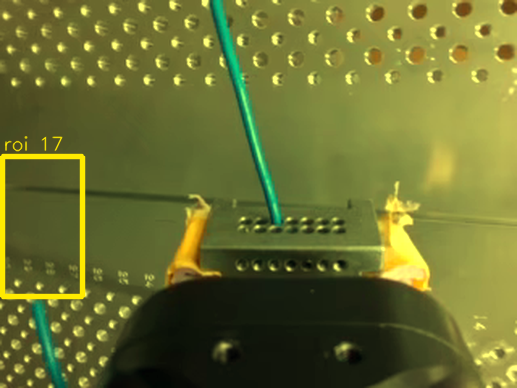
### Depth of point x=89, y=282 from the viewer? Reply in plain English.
I'd say 33.7 cm.

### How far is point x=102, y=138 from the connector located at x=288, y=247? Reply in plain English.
Best guess: 22.9 cm.

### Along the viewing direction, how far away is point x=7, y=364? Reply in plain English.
Around 38.4 cm.

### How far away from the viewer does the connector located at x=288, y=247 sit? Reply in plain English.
11.1 cm or so.

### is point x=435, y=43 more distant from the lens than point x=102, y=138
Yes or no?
No

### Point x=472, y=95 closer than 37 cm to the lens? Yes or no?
Yes

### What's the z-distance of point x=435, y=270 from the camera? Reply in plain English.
About 24.8 cm from the camera.

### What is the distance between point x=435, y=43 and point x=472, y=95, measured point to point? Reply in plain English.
That's roughly 3.1 cm.

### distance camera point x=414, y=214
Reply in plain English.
That's 24.6 cm.

